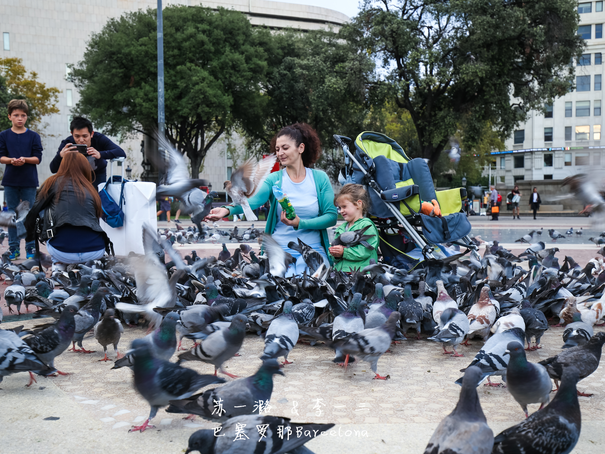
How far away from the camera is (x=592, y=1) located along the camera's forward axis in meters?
59.5

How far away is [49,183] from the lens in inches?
204

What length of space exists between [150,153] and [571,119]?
66.3 meters

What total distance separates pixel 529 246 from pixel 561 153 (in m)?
59.6

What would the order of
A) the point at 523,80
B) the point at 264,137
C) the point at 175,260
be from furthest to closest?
the point at 264,137 > the point at 523,80 > the point at 175,260

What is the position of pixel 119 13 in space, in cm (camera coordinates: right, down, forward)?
(-1925, -2249, 5565)

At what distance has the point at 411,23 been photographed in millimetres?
22622

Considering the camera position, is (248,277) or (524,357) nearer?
(524,357)

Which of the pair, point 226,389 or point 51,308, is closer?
point 226,389

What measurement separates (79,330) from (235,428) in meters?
2.06

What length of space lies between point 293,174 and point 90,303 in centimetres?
223

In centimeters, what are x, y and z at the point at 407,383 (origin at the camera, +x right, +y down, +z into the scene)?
(58, 87, 298)

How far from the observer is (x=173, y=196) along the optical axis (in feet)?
18.0

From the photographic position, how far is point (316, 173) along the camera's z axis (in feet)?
17.1

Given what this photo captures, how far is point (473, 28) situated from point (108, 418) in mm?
22228

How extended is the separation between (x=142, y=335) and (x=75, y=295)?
72 cm

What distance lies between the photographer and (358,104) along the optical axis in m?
25.2

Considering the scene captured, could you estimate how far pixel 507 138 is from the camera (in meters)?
24.9

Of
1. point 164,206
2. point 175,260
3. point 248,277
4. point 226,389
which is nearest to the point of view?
point 226,389

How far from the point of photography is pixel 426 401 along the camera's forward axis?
105 inches

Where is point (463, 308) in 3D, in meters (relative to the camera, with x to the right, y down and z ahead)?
(1.22, 0.62, 4.08)

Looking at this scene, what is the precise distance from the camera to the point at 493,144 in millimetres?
42260

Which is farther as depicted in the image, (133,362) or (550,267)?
(550,267)
